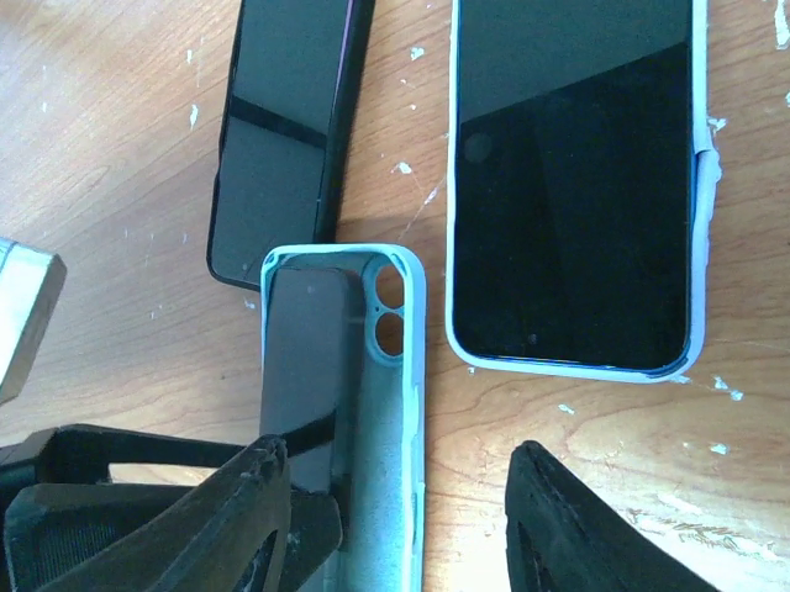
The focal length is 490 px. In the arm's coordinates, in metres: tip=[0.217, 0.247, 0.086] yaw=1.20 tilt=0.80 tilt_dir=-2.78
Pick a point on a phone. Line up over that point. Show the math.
Phone: pixel (583, 163)
Where the gripper would land: (536, 406)
Offset right in the image ≈ 0.020 m
Offset up in the image ≈ 0.074 m
Image right, in the arm's axes = (cos(yaw), sin(yaw)) = (cos(1.20), sin(1.20)) = (0.362, 0.932)
Image up, in the arm's axes = (-sin(yaw), cos(yaw)) = (-0.932, 0.362)
Move = offset right × image right + offset up × image up = 0.020 × (0.362, 0.932) + 0.074 × (-0.932, 0.362) = (-0.062, 0.045) m
Goal = tip + move = (0.217, 0.247) + (-0.062, 0.045) = (0.155, 0.292) m
Distance to move = √((-0.062)² + 0.045²) = 0.077 m
Lined up to begin with (within 0.02 m)? 0.077 ≥ 0.02, so no
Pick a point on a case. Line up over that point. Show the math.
Case: pixel (709, 172)
Where the gripper would land: (536, 406)
Offset right in the image ≈ 0.052 m
Offset up in the image ≈ 0.066 m
Image right, in the arm's axes = (cos(yaw), sin(yaw)) = (cos(1.20), sin(1.20)) = (0.362, 0.932)
Image up, in the arm's axes = (-sin(yaw), cos(yaw)) = (-0.932, 0.362)
Move = offset right × image right + offset up × image up = 0.052 × (0.362, 0.932) + 0.066 × (-0.932, 0.362) = (-0.043, 0.072) m
Goal = tip + move = (0.217, 0.247) + (-0.043, 0.072) = (0.174, 0.319) m
Distance to move = √((-0.043)² + 0.072²) = 0.084 m
Lined up to begin with (within 0.02 m)? 0.084 ≥ 0.02, so no
